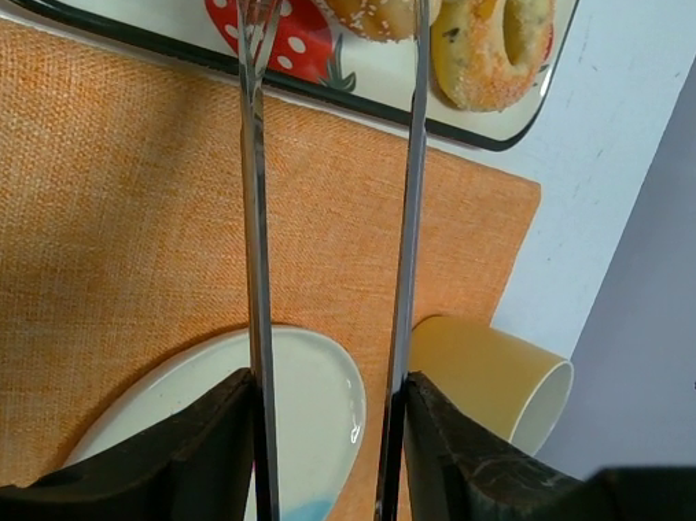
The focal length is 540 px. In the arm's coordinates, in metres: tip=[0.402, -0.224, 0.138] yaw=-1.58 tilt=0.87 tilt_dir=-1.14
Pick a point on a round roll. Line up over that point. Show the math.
Round roll: at (367, 8)
Spot straight below the gripper: (135, 263)
Gap right in the picture ≈ 0.096 m
Gap up in the picture ≈ 0.088 m
Picture right, in the arm's axes = (cos(yaw), sin(yaw)) = (cos(-1.58), sin(-1.58)) = (-0.009, -1.000)
Picture up, in the arm's axes = (-sin(yaw), cos(yaw)) = (1.000, -0.009)
Move = gap right × picture right + gap up × picture up = 0.096 × (-0.009, -1.000) + 0.088 × (1.000, -0.009) = (0.087, -0.097) m
Target = tip + move = (0.402, -0.224) + (0.087, -0.097) = (0.489, -0.321) m
Distance to move = √(0.087² + (-0.097)²) = 0.130 m
Lined up before moving (within 0.02 m)? 0.130 ≥ 0.02, so no
